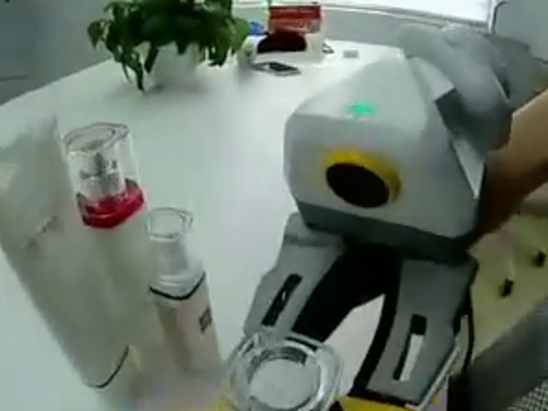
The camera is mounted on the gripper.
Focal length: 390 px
Does the right side of the frame lie nearer to the potted plant than the left side does?
no
In standard image coordinates, is the x value of the bottle near (180, 280) greater than half the image width?
no
From which side should air be blown at the bottle near (180, 280) to move it toward the photo's middle, left or right?
left
If this photo were rotated 180 degrees, which would then sit nearer the bottom edge, the bottle near (180, 280) or the potted plant?
the potted plant
If a radar at the camera scanned the scene, which of the potted plant or the bottle near (180, 280) would give the longer echo delay?
the potted plant
